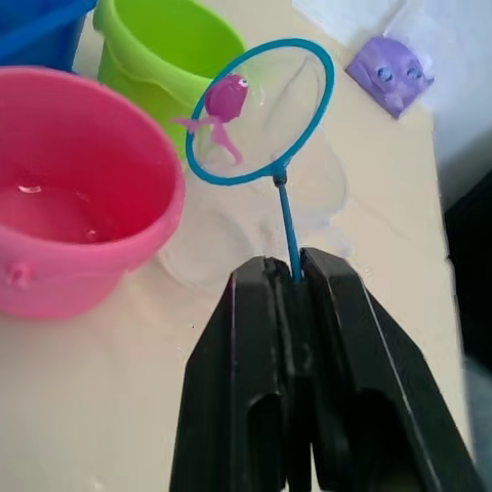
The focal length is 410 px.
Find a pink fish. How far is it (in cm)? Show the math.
Position in the image: (226, 97)
Edge pixels: (212, 132), (246, 81)
Span in the image = √((246 − 212)² + (132 − 81)²) = 61 px
Physical span ≈ 2.8 cm
Distance from the camera = focal length × physical span ÷ span in the image = 410 × 2.8 ÷ 61 = 18.8 cm
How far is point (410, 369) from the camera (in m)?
0.061
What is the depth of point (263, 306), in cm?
6.8
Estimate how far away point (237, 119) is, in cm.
18.5
